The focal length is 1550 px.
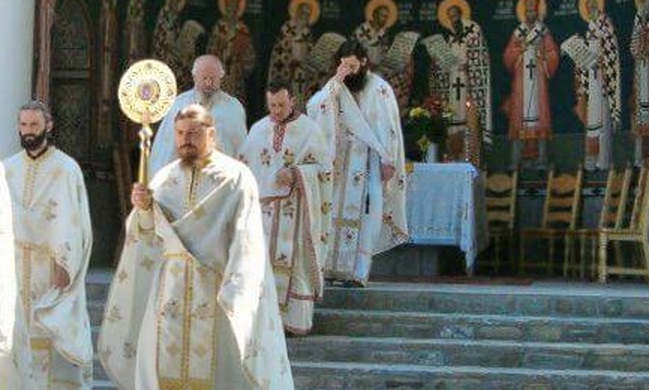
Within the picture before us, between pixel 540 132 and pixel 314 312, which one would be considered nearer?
pixel 314 312

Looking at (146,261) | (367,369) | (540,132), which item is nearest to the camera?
(146,261)

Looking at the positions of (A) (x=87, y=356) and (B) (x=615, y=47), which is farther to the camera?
(B) (x=615, y=47)

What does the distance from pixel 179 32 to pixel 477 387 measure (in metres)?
8.08

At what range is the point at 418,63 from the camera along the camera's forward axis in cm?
1826

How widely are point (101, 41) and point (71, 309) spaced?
6.50m

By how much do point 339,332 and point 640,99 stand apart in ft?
22.2

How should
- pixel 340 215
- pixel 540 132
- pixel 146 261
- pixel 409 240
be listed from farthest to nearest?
pixel 540 132 > pixel 409 240 > pixel 340 215 > pixel 146 261

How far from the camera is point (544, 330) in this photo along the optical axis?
10.8 metres

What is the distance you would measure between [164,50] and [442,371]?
7661 mm

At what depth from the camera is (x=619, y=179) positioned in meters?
16.2

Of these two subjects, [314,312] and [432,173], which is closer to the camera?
[314,312]

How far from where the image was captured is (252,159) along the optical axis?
1136 cm

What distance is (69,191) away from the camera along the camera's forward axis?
30.6 feet

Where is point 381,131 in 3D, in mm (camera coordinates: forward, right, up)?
(12691, 459, 519)

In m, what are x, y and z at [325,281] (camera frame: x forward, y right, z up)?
(12.19, 0.01, -0.68)

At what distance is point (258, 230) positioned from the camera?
8013 millimetres

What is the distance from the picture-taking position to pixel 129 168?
15634mm

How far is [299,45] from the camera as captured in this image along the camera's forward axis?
18.2 meters

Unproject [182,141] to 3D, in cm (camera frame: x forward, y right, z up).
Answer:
(808, -75, 28)

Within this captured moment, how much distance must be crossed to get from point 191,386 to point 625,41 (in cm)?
1025

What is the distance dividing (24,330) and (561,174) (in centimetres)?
963

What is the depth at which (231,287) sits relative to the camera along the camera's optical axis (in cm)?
777
